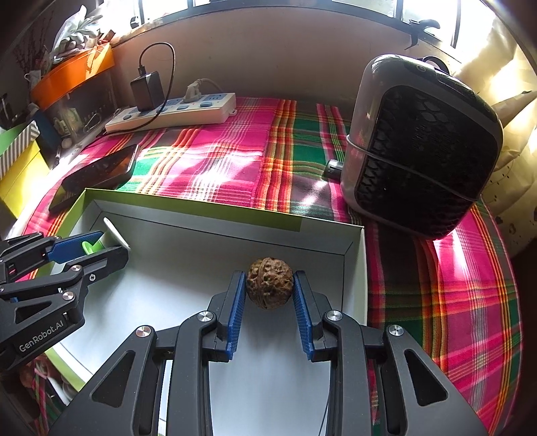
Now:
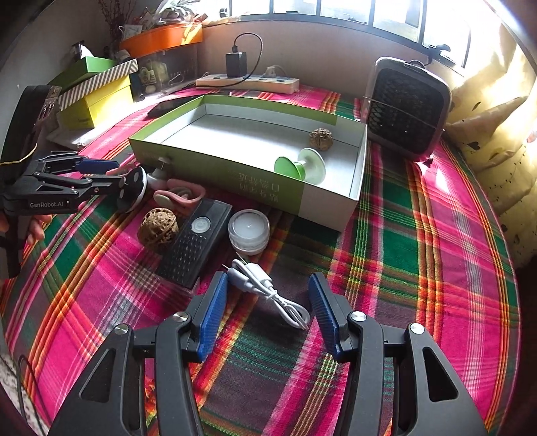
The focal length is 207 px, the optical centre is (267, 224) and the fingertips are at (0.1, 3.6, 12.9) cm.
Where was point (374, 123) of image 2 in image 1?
[370, 195]
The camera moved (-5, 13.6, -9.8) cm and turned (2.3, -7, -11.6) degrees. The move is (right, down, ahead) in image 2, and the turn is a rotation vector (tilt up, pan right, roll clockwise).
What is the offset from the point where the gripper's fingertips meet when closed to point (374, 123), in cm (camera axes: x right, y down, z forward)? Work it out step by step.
Same point in image 1: (370, 195)
Lens distortion: too large to triangulate
Depth by eye ≈ 22.6 cm
Right of the camera ≈ 14.4 cm
Down from the camera ≈ -13.6 cm
Offset = (right, down, depth) − fingertips = (14.4, -13.6, 22.6) − (0.1, 3.6, 12.9) = (14.3, -17.2, 9.7) cm
Between the fingers? no
